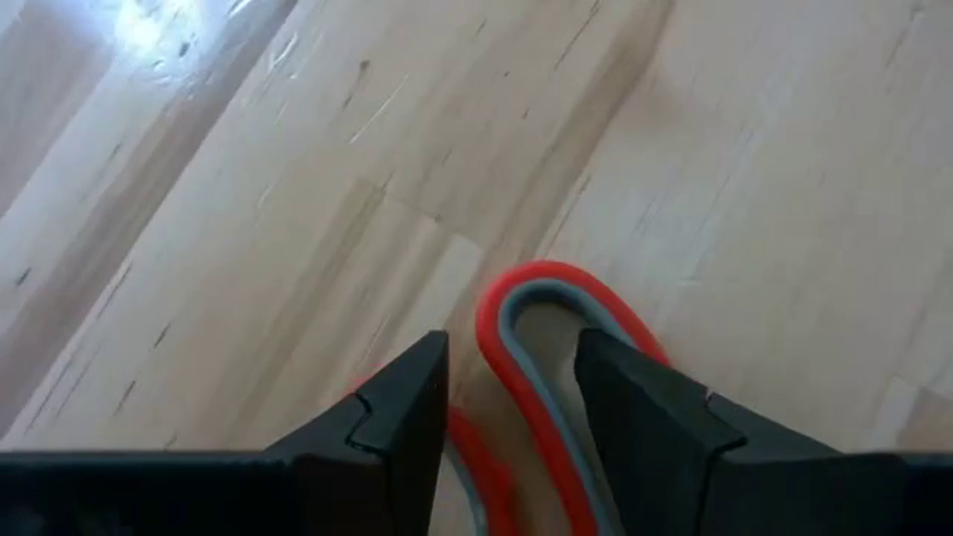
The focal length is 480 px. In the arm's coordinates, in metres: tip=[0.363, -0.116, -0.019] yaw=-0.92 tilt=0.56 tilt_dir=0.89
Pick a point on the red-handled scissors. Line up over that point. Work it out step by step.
Red-handled scissors: at (554, 322)
Going straight down, the gripper lands at: (524, 356)
Error right in the image ≈ 0.007 m
Error up in the image ≈ 0.008 m
Image right, in the arm's axes = (cos(yaw), sin(yaw)) = (cos(-0.92), sin(-0.92)) = (0.606, -0.796)
Image up, in the arm's axes = (-sin(yaw), cos(yaw)) = (0.796, 0.606)
Move = error right · image right + error up · image up = 0.007 · (0.606, -0.796) + 0.008 · (0.796, 0.606) = (0.011, -0.001) m
Goal = tip + move = (0.363, -0.116) + (0.011, -0.001) = (0.374, -0.117) m
Length of the move = √(0.011² + (-0.001)²) = 0.011 m
Lined up before the move (within 0.02 m)? 0.011 < 0.02, so yes
